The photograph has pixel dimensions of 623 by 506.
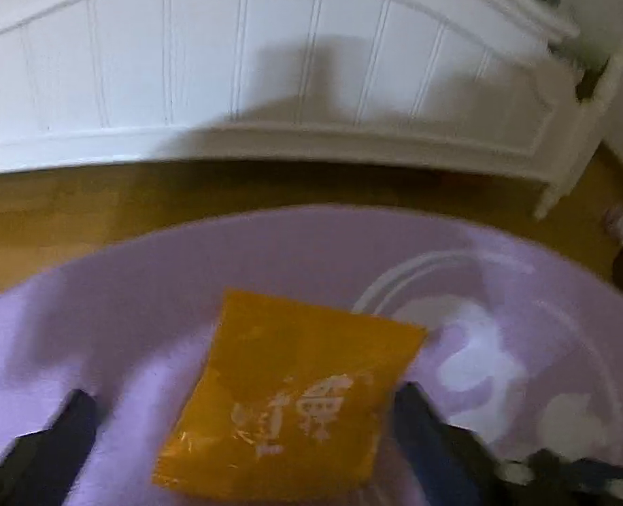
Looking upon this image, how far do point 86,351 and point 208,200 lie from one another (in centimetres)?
90.1

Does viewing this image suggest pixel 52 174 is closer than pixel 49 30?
No

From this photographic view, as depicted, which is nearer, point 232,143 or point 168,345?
point 168,345

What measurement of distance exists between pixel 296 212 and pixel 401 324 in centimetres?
7.1

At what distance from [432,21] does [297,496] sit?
86.6 centimetres

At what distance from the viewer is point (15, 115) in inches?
26.16

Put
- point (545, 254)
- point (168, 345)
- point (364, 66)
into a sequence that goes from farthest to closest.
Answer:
point (364, 66) > point (545, 254) > point (168, 345)

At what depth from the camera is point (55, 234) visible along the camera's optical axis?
82.8cm

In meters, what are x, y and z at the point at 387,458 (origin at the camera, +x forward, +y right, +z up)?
(0.124, 0.027, -0.066)

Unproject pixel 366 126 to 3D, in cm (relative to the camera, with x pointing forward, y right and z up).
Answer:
(91.7, 13.0, 28.3)

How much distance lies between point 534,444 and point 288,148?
2.795ft

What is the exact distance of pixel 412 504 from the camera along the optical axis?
0.116 metres

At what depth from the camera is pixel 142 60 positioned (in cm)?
67.6

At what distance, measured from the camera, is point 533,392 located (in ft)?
0.492

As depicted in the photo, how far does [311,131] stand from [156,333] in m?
0.820

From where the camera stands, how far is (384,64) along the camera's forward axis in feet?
2.635

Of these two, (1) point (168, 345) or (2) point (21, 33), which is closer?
(1) point (168, 345)

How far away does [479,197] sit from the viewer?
124.8 cm

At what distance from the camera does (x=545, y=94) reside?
91.6 centimetres

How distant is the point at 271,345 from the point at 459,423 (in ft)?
0.245

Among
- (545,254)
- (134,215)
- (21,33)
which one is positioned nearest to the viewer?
(545,254)

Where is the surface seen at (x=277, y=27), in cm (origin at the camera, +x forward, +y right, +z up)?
(69.7, -4.9, 41.6)

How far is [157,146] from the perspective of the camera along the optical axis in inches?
32.57
